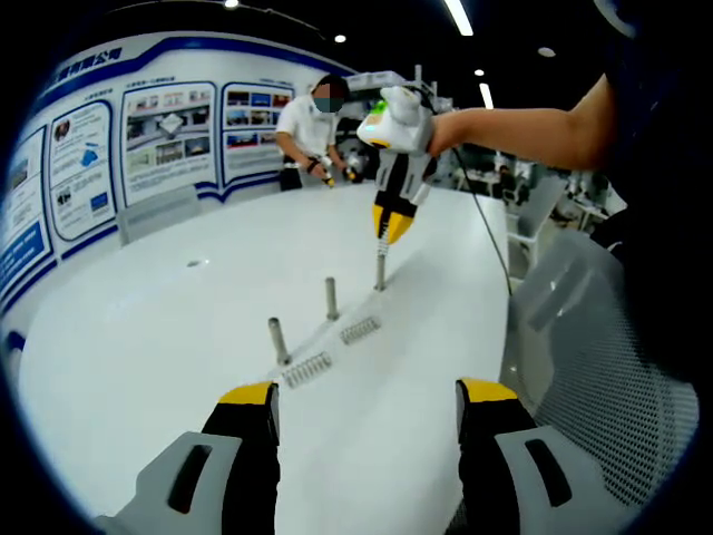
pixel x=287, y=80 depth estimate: 77.0 inches
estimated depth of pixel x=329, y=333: 11.0 inches
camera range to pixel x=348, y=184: 61.6 inches
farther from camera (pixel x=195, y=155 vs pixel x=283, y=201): pixel x=195, y=155
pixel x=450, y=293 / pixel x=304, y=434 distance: 11.6 inches
